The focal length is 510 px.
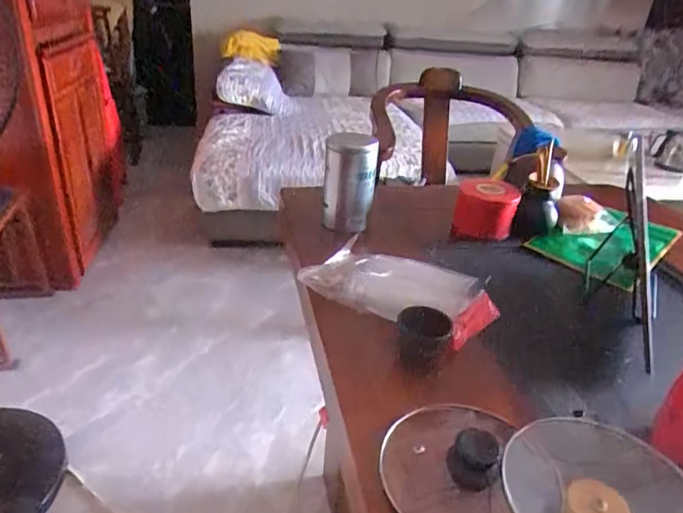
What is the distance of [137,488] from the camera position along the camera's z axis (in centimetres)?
119.8

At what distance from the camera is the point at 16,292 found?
186.9cm

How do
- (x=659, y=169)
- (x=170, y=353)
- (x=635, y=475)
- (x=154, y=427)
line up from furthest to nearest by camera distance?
1. (x=659, y=169)
2. (x=170, y=353)
3. (x=154, y=427)
4. (x=635, y=475)

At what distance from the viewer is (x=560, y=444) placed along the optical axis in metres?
0.477

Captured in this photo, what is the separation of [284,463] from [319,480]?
101 millimetres

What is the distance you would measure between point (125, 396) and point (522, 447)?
4.337ft

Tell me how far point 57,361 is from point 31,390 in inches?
6.24

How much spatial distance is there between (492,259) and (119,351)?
1366mm

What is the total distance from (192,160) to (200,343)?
922 millimetres

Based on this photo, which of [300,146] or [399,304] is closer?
[399,304]

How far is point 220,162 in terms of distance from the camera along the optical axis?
2.234 metres

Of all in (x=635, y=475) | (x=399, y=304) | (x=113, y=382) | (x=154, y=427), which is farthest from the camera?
(x=113, y=382)

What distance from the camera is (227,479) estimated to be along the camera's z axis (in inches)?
49.60

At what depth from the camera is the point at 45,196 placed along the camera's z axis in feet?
6.376

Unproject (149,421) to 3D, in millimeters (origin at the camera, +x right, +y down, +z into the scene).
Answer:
(-520, 449, 1397)

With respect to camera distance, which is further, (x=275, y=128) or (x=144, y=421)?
(x=275, y=128)

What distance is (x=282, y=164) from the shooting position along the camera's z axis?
6.874 ft

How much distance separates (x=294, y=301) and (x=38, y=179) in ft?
3.473

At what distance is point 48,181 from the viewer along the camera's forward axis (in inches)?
75.51

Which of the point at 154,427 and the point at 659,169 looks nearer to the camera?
the point at 154,427

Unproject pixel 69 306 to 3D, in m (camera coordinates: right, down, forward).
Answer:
(-1.032, 0.191, 1.953)

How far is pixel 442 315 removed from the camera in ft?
1.941

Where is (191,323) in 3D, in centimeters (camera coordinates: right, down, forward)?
(-57.5, 25.6, 197.6)
